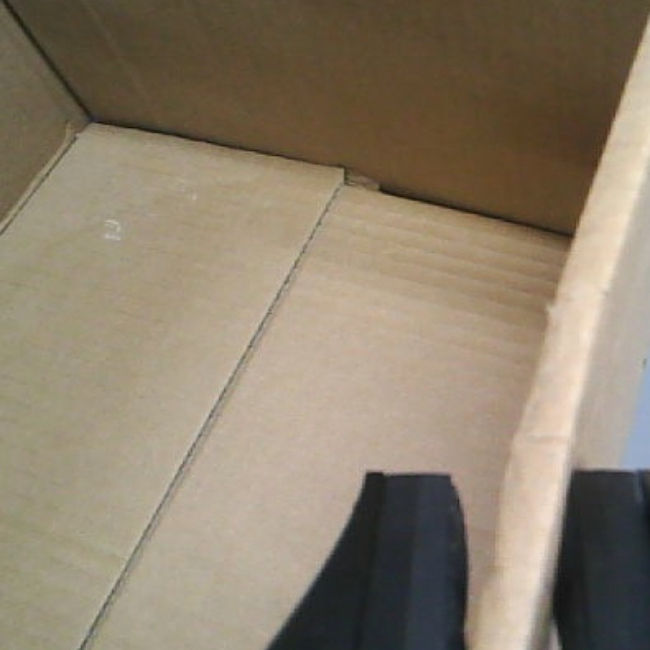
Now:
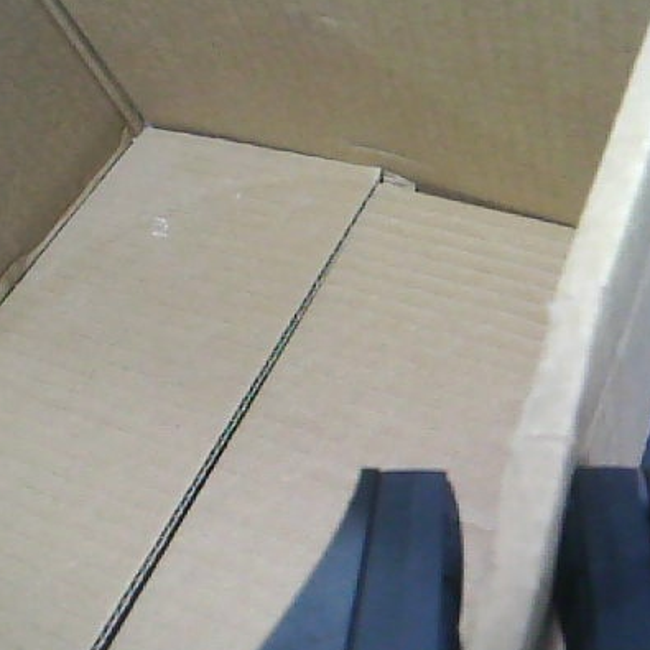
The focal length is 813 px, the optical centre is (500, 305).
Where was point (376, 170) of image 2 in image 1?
[339, 170]
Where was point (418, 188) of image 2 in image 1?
[382, 188]
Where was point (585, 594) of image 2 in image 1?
on the gripper
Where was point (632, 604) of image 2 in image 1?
on the gripper
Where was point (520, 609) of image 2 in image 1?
moved
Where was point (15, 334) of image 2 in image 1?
out of view
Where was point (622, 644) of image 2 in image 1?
on the gripper
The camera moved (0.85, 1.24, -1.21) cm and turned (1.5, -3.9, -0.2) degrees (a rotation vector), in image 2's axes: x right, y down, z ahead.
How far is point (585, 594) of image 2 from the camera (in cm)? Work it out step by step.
Match in image 1: it moves with the camera, so can't triangulate
Estimated depth: about 8.4 cm
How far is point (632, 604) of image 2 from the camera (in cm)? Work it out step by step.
Match in image 1: it moves with the camera, so can't triangulate
Estimated depth: about 8.2 cm
